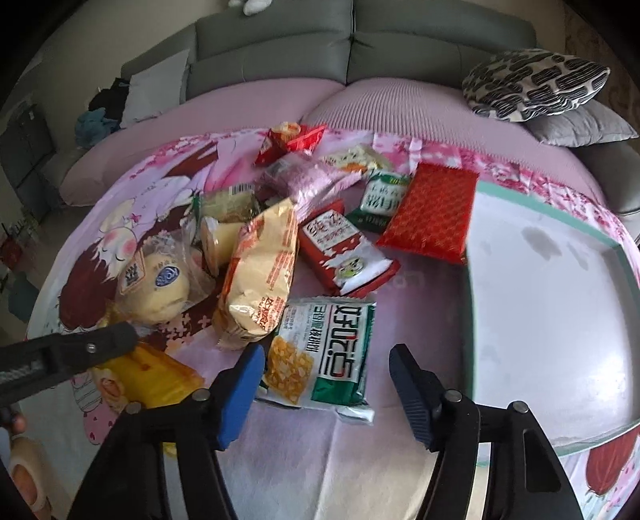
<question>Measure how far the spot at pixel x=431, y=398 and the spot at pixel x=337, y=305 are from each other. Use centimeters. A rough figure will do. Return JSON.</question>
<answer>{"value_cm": 8}</answer>
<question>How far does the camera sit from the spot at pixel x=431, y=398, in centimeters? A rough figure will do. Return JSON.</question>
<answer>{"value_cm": 7}</answer>
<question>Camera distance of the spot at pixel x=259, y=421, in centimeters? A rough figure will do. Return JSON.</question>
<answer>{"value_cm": 13}</answer>
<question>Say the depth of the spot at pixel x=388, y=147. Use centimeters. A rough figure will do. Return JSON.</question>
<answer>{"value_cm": 28}</answer>
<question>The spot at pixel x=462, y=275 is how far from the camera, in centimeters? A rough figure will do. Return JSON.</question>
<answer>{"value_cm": 15}</answer>
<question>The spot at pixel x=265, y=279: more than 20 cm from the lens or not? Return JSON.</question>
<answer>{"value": false}</answer>
